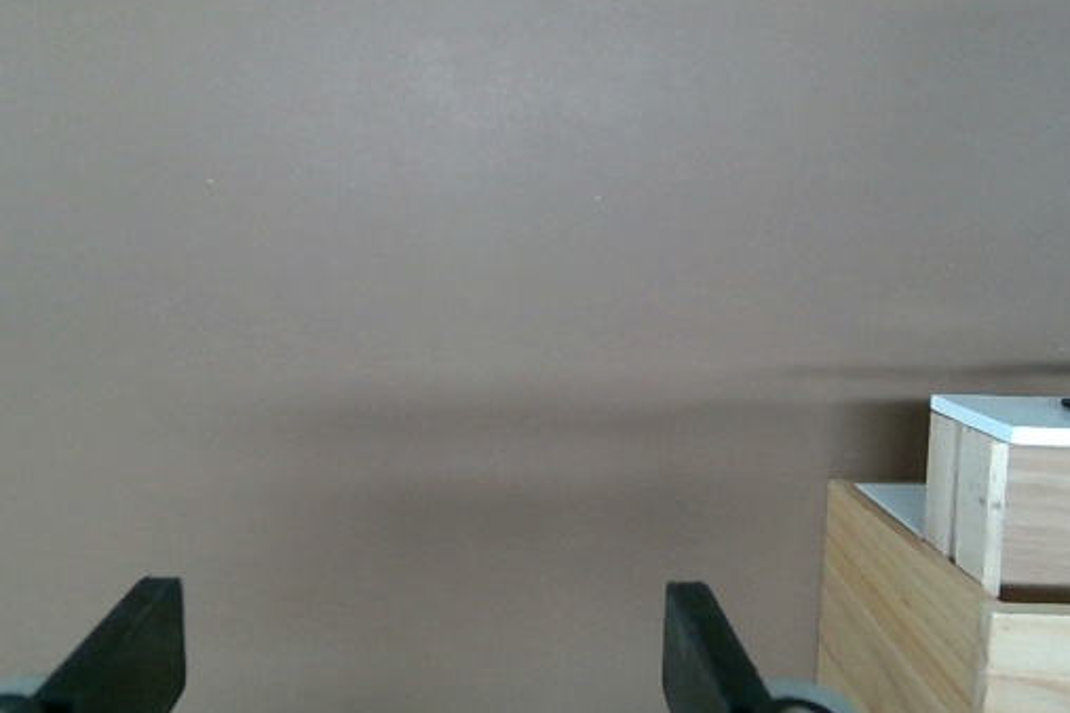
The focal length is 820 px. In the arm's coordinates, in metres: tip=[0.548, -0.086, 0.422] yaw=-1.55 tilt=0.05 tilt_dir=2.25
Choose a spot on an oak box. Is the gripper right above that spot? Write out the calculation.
Oak box: at (980, 650)
Where the gripper would land: (489, 304)
Gap right in the picture: about 0.248 m
Gap up in the picture: about -0.148 m
Picture right, in the arm's axes = (cos(yaw), sin(yaw)) = (cos(-1.55), sin(-1.55)) = (0.021, -1.000)
Picture up, in the arm's axes = (-sin(yaw), cos(yaw)) = (1.000, 0.021)
Move = gap right * picture right + gap up * picture up = 0.248 * (0.021, -1.000) + (-0.148) * (1.000, 0.021) = (-0.143, -0.251) m
Goal = tip + move = (0.548, -0.086) + (-0.143, -0.251) = (0.405, -0.337) m
Distance to move = sqrt((-0.143)^2 + (-0.251)^2) = 0.289 m
Lined up (within 0.02 m)? 0.289 >= 0.02, so no
